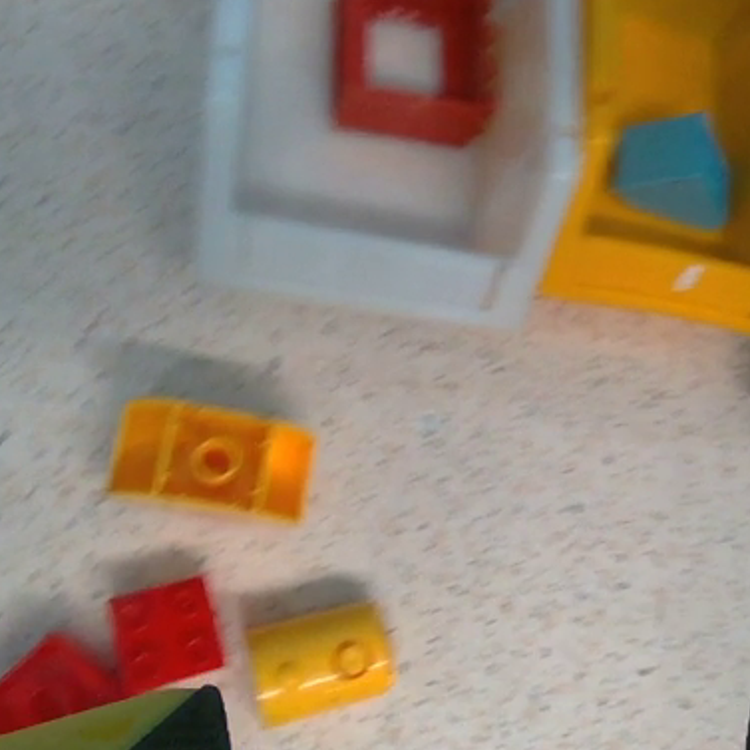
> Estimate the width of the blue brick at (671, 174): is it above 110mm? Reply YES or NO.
NO
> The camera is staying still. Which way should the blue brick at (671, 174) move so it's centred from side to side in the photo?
left
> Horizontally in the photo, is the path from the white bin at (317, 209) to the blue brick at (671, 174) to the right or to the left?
right
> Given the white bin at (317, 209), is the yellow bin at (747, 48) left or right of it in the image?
right
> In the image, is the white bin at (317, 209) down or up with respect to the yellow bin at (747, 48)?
down
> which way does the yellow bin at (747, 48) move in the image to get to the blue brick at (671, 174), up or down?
down
